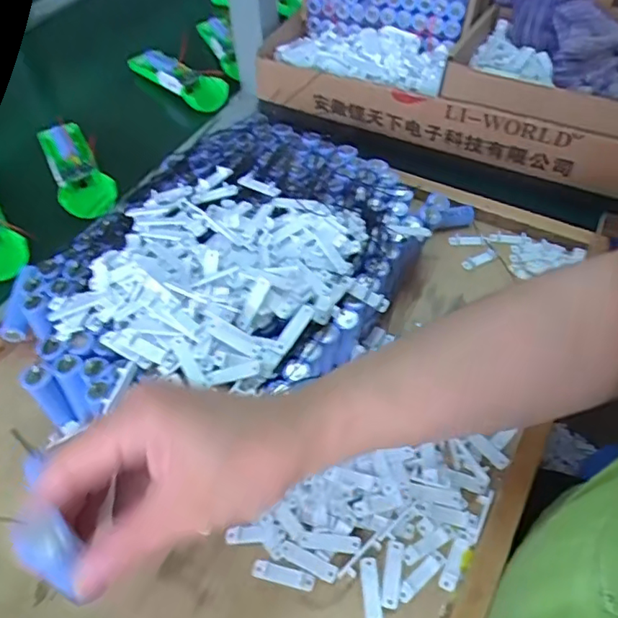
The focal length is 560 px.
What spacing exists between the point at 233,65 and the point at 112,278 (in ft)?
1.489

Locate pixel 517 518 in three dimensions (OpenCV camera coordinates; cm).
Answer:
(12.8, 12.8, 34.1)

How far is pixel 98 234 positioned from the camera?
44.3cm

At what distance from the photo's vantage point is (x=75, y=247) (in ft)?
1.426

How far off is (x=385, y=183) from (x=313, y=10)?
0.360 m

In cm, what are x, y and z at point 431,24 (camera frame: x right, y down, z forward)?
(14.1, -33.0, 64.3)

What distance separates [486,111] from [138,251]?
350 mm

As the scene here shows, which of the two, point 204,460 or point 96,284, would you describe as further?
point 96,284

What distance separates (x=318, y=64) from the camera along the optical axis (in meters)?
0.631

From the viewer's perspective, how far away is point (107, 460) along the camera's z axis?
0.736ft

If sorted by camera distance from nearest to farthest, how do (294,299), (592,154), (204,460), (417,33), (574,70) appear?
(204,460) → (294,299) → (592,154) → (574,70) → (417,33)

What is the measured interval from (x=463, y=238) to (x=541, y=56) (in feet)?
0.874

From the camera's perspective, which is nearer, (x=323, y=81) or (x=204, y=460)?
(x=204, y=460)

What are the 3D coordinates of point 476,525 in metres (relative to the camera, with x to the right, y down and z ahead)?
(0.106, 0.137, 0.351)

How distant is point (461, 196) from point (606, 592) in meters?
0.398

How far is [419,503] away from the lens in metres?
0.359

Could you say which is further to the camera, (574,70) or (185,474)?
(574,70)

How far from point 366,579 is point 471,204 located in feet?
1.157

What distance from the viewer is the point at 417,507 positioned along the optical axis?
1.176 ft

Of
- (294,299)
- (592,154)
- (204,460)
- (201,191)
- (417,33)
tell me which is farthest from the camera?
(417,33)

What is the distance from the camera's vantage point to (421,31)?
0.652 meters

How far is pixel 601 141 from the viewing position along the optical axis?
0.505m

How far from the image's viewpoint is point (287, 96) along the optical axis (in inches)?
25.19
